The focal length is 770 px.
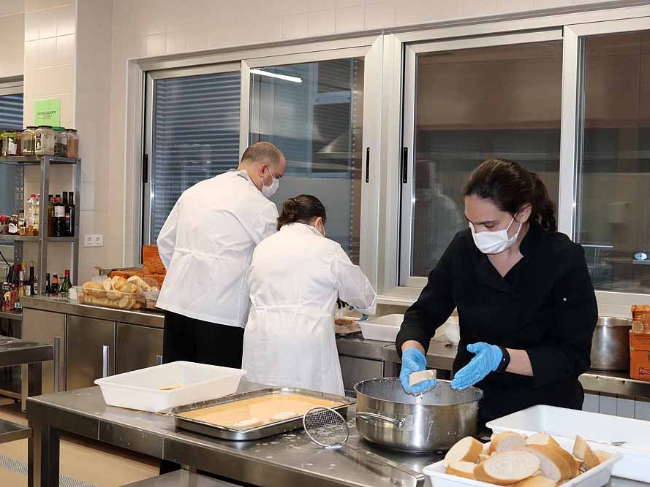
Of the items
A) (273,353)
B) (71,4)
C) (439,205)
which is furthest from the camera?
(71,4)

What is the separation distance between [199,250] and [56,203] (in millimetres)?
2058

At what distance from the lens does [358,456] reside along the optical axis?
169 centimetres

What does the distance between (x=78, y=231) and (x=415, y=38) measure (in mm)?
2655

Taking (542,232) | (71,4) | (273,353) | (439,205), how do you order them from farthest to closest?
(71,4), (439,205), (273,353), (542,232)

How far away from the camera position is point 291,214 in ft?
10.9

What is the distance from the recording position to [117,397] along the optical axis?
208 cm

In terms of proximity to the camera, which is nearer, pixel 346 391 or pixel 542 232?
pixel 542 232

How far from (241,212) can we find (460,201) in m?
1.26

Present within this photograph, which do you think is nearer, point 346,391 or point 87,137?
point 346,391

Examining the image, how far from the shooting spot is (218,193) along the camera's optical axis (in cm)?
353

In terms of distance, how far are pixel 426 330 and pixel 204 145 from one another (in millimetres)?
3155

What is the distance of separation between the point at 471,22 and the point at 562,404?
2.32m

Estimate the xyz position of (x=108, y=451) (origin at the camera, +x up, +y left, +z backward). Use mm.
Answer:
(-1201, 1248, -4411)

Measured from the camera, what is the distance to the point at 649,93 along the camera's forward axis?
3516 millimetres

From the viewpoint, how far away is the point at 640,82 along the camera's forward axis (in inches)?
139

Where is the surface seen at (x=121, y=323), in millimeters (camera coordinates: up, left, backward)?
(-460, 1177, -4415)

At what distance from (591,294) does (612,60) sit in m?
1.91

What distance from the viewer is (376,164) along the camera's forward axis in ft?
13.9

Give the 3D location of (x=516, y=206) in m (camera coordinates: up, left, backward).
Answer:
(0.10, -0.53, -2.12)

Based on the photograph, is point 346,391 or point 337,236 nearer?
point 346,391

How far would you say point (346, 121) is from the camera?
4.44m

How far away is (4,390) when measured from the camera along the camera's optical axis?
5.17 metres
